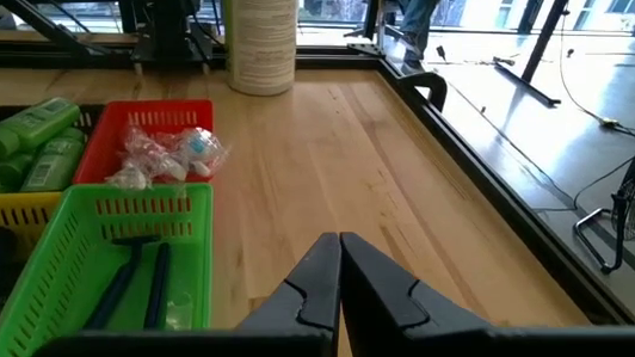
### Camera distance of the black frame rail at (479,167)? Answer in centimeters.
Around 45.7 cm.

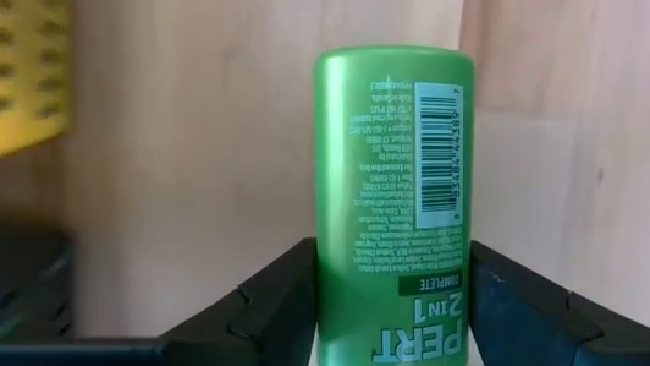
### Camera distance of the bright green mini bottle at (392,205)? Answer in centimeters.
Around 8.7 cm.

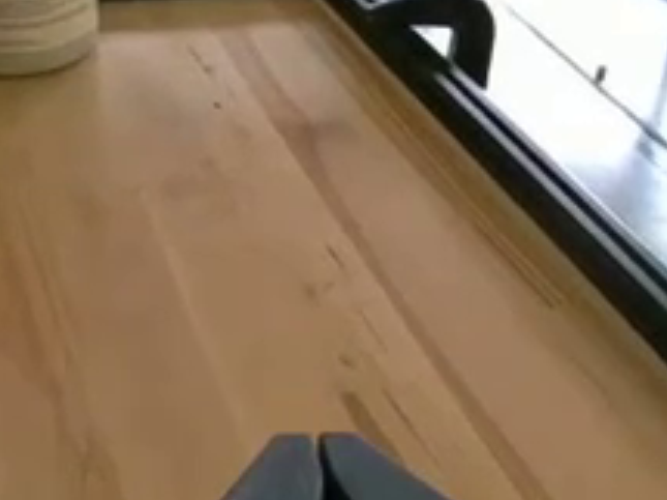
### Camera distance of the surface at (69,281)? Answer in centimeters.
Around 42.0 cm.

